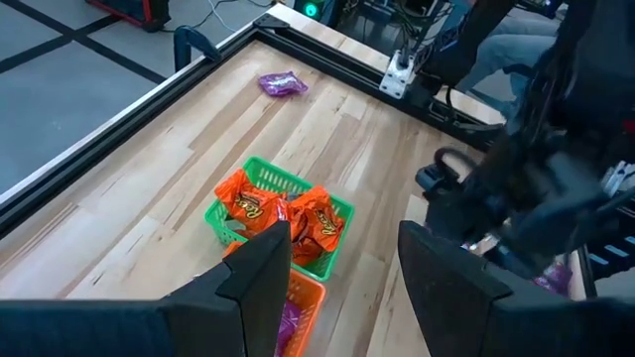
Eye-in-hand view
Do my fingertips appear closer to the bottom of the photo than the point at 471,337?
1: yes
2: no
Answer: 2
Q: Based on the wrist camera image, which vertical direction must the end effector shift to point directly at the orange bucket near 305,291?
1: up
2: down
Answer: 2
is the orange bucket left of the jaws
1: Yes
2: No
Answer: 1
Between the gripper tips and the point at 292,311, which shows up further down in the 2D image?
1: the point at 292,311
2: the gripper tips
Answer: 1
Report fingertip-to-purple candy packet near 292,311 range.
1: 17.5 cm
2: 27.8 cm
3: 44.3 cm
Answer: 2
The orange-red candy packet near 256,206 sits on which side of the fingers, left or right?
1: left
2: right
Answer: 1
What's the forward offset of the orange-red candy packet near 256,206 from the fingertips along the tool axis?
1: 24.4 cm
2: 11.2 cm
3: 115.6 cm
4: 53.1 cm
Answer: 1
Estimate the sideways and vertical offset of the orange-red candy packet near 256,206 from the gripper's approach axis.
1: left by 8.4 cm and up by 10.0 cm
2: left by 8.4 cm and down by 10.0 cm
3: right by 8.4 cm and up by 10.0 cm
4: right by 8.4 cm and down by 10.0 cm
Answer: 2
